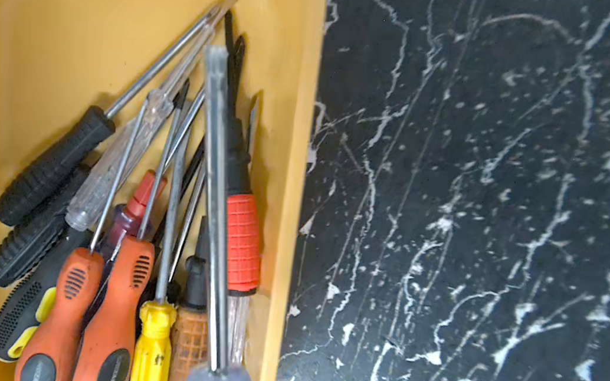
- If you measured straight from the spot at pixel x=125, y=73 to the spot at pixel x=409, y=361 with a ruler, what would you get? Answer in a sentence.
- From the spot at pixel x=125, y=73 to the spot at pixel x=409, y=361 it is 19.0 centimeters.
- What's the z-distance of the spot at pixel x=201, y=246 from the camera? Answer in a sentence.
- Measured from the camera, the spot at pixel x=201, y=246 is 18.3 centimeters away.
- Need the camera-distance difference: the spot at pixel x=448, y=230 minus the spot at pixel x=65, y=312. Answer in a sentence.
- The front-to-back separation from the spot at pixel x=65, y=312 back to the spot at pixel x=448, y=230 is 4.2 centimeters.
